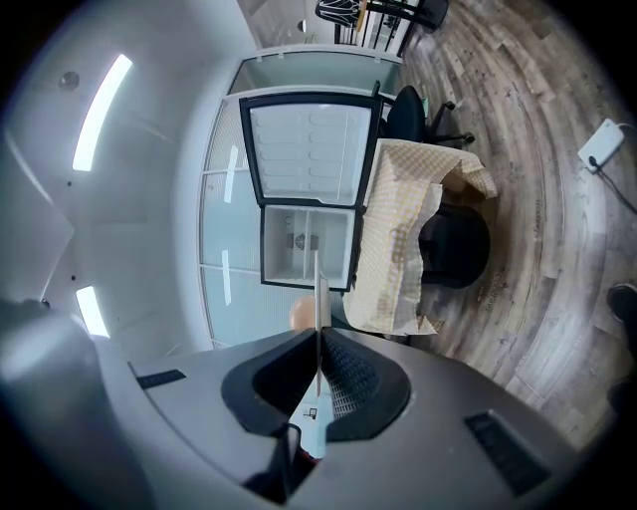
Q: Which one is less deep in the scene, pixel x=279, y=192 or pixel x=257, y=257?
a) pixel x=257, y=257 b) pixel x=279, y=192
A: b
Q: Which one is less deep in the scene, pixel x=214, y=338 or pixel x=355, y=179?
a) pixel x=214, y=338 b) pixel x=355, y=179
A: b
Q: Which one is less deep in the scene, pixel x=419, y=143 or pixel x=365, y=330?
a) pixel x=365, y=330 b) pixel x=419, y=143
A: b
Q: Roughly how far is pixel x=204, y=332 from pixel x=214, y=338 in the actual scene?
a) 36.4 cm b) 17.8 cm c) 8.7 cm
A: b
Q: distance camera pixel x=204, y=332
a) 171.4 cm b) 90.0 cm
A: a
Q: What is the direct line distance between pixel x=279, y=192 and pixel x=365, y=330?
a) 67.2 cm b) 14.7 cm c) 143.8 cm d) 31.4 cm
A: a
